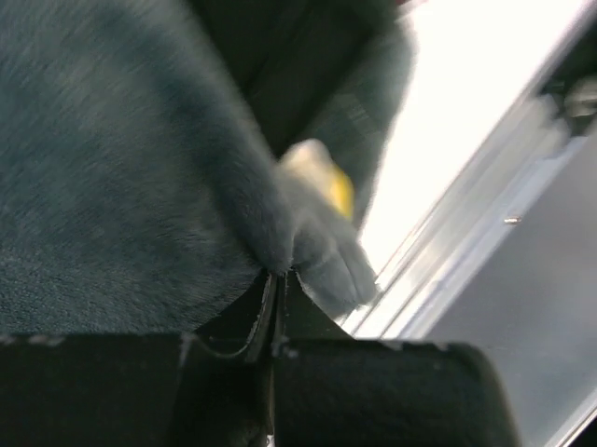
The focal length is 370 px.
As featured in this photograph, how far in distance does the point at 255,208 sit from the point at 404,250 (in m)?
0.17

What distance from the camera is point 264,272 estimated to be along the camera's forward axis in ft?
0.42

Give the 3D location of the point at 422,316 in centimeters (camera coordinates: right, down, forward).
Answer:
(11.2, 7.8, 32.2)

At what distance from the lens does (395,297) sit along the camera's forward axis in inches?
11.80

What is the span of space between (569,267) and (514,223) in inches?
4.92

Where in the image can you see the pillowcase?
(140, 186)

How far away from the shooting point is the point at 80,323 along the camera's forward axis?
156 mm

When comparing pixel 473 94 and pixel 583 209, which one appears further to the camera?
pixel 583 209

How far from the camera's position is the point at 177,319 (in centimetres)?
16.0

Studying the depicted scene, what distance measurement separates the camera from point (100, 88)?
0.14m

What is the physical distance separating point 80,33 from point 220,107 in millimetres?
60

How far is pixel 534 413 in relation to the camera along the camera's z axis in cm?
48.2

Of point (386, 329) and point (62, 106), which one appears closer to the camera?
point (62, 106)

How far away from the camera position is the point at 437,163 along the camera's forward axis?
0.26 m

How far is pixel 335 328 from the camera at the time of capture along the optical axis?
8.0 cm

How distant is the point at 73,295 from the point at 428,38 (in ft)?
0.78

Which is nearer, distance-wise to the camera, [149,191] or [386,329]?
[149,191]

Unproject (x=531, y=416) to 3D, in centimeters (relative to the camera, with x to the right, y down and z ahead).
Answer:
(31.6, 25.3, 48.2)
